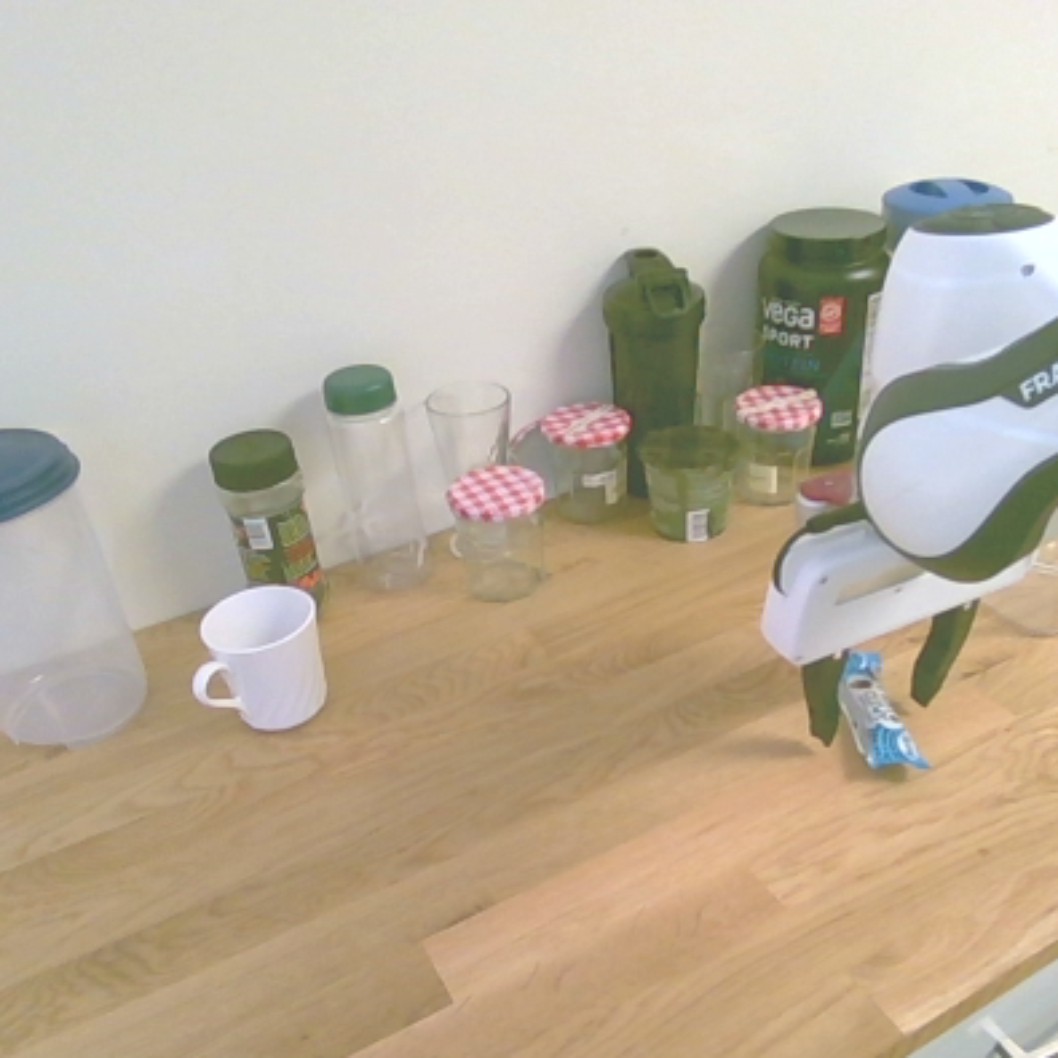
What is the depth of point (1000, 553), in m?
0.457
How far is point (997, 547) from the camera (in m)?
0.454
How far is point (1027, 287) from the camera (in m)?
0.507
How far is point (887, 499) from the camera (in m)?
0.477
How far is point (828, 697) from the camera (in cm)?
69.2
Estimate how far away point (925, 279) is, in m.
0.527
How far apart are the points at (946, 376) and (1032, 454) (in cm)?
5.3
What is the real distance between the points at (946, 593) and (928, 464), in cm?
23.9
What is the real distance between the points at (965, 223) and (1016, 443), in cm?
15.6
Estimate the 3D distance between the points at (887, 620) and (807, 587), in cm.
8.1
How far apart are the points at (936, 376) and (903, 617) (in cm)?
23.8
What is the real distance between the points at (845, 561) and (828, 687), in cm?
10.7
